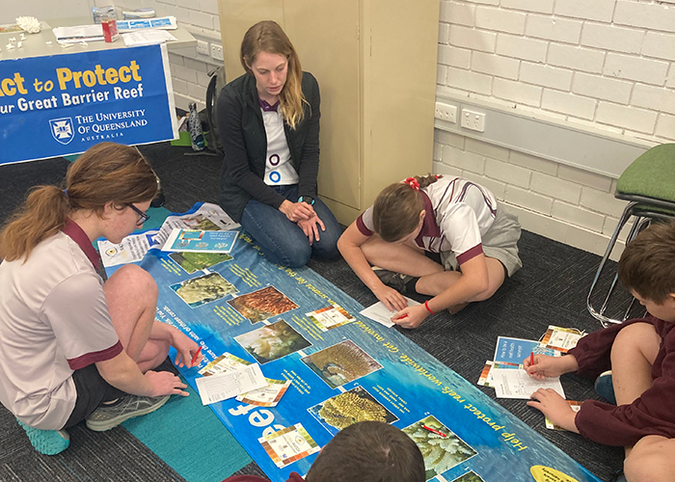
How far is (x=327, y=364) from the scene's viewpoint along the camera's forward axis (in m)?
2.20

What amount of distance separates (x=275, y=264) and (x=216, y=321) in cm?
51

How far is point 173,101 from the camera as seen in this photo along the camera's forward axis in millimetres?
3465

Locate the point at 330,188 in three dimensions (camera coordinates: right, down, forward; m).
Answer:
(-0.04, -0.28, 3.26)

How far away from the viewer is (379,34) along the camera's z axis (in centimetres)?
277

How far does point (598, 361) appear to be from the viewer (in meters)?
2.04

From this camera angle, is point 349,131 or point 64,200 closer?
point 64,200

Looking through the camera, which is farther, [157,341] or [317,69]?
[317,69]

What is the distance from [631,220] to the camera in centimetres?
277

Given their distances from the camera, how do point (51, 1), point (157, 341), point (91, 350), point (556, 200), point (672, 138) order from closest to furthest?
point (91, 350), point (157, 341), point (672, 138), point (556, 200), point (51, 1)

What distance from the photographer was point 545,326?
2.41 meters

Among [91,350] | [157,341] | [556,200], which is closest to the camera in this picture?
[91,350]

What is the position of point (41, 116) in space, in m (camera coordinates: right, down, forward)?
(-1.51, -0.64, 3.15)

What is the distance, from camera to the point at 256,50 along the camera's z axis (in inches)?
102

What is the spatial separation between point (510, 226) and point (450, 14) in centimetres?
113

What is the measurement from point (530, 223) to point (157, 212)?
2.00 meters

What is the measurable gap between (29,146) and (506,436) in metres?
2.71

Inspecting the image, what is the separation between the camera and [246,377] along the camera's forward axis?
213 centimetres

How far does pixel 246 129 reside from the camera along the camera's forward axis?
9.34 ft

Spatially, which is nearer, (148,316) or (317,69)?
(148,316)

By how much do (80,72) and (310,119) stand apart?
4.07 feet

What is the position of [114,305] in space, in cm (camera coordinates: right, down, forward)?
(-66, 19, 183)

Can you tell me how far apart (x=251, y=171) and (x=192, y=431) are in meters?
1.41
